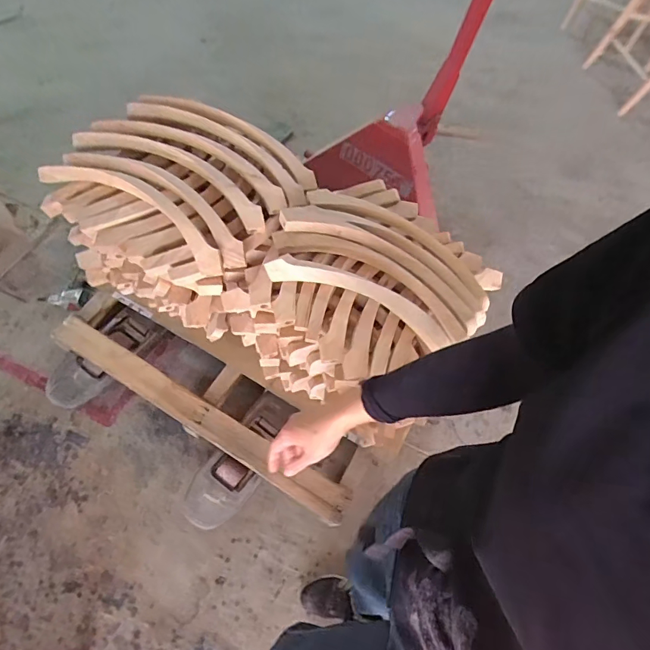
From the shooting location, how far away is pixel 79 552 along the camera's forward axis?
112.4cm

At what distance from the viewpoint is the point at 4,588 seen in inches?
41.74

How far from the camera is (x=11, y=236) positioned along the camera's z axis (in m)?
1.416

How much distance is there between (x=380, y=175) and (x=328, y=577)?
1.296m

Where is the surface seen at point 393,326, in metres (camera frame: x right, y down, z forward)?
(0.157, 0.003, 1.011)

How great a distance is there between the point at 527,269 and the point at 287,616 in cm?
156.4

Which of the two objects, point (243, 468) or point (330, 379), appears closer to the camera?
point (330, 379)

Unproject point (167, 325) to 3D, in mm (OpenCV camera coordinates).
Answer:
(-464, 1, 1294)

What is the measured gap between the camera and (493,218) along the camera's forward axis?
6.070 ft

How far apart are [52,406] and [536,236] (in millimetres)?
1906

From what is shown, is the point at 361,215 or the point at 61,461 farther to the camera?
the point at 61,461

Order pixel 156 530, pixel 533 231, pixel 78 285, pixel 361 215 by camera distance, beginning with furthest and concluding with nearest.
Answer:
pixel 533 231 > pixel 78 285 > pixel 156 530 > pixel 361 215

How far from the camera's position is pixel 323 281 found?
94.7 centimetres

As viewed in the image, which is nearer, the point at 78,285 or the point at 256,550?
the point at 256,550

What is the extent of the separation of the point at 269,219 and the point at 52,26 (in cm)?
134.7

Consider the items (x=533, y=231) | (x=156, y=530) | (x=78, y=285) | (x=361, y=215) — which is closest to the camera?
(x=361, y=215)

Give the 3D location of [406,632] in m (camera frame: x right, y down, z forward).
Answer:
(0.075, 0.285, 0.406)

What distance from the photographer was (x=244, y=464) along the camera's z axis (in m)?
1.218

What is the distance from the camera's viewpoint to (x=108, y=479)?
1.206m

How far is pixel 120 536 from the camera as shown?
114.9 centimetres

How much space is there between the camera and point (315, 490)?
1.183 metres

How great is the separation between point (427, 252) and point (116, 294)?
90.4 cm

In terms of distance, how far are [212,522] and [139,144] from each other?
3.122 feet
